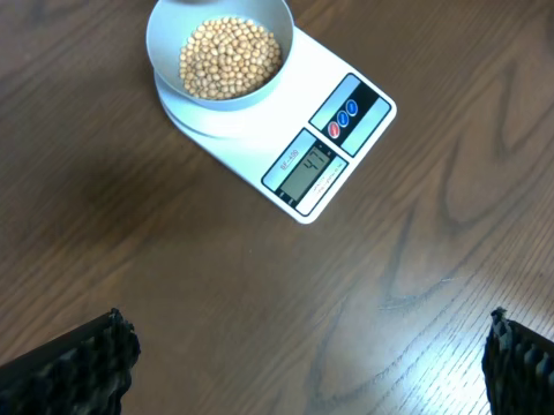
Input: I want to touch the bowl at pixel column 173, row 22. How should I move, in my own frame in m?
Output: 0.121 m left, 0.074 m up, 0.288 m forward
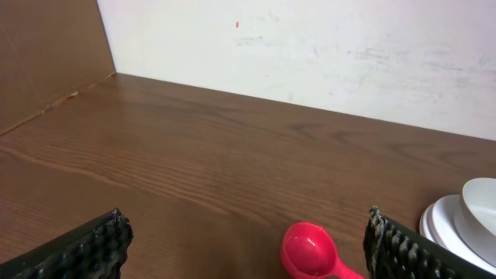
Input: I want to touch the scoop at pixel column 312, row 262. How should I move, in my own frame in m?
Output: 0.076 m right, 0.193 m down, 0.135 m forward
